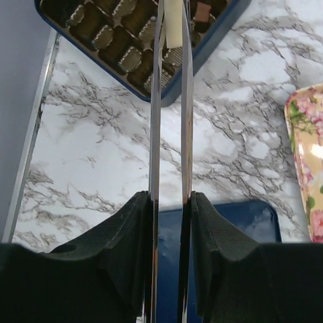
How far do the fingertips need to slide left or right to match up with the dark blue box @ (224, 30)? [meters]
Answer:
That's 0.054 m right.
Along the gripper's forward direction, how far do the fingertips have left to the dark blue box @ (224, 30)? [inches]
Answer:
Still 8.8 in.
